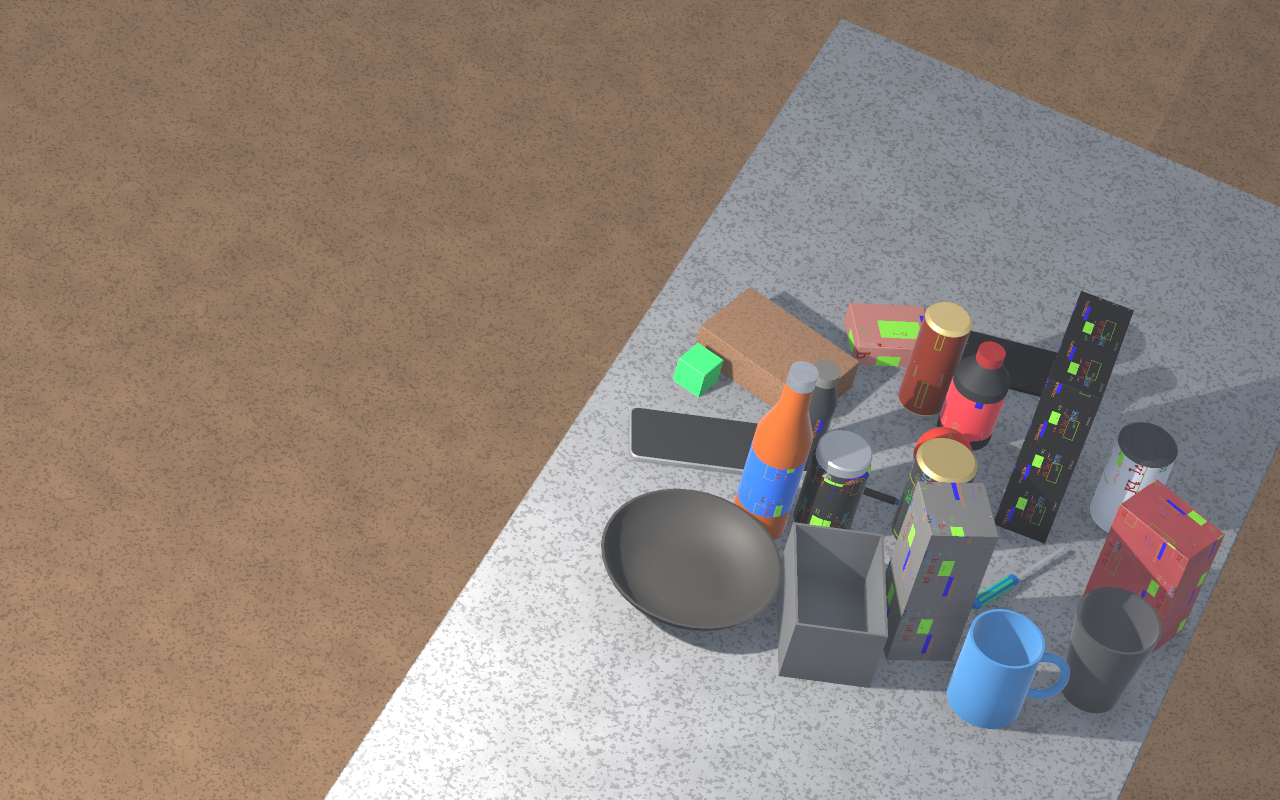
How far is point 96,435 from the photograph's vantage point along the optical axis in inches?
201.44

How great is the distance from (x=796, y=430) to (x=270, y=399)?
1.415 meters

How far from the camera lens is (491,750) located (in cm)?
381.7

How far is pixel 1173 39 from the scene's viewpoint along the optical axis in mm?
6130

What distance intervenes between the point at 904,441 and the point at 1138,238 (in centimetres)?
48.6

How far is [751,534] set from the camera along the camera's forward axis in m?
4.045

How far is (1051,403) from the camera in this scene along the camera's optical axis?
4.020 meters

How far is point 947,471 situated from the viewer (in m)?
4.031

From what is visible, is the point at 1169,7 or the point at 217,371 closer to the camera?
the point at 217,371

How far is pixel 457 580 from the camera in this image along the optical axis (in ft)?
16.600

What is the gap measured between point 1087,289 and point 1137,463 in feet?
1.321

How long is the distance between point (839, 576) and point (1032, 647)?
0.228 meters

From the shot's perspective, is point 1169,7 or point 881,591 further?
point 1169,7

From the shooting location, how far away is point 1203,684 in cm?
518.1

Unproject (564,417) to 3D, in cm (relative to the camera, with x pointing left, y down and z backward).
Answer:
(10.4, 2.4, -530.1)

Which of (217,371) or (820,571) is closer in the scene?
(820,571)

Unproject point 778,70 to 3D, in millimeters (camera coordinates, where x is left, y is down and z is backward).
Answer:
(-212, -504, -5895)

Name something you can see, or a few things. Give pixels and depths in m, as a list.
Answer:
- cup (1108, 646): 4.019 m
- box (1158, 554): 3.986 m
